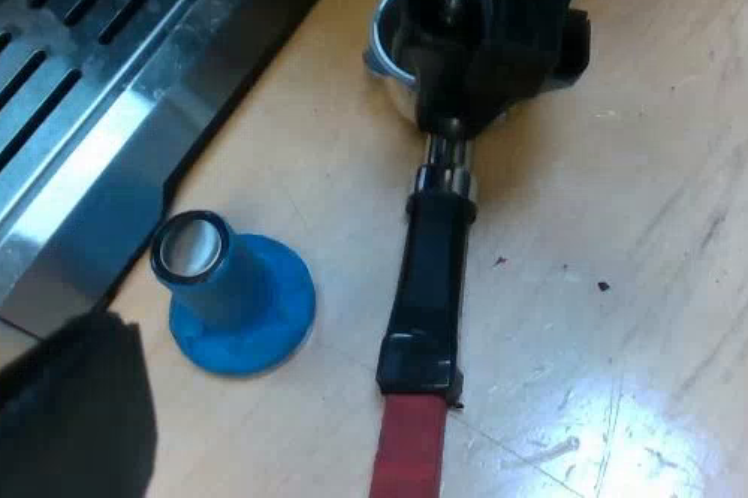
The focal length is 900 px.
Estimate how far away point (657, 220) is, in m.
0.339
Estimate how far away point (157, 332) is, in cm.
33.0
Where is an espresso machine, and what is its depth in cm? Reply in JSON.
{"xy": [100, 6], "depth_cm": 32.1}
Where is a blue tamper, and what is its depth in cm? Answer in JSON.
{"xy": [235, 296], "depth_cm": 28.6}
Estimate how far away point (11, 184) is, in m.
0.295
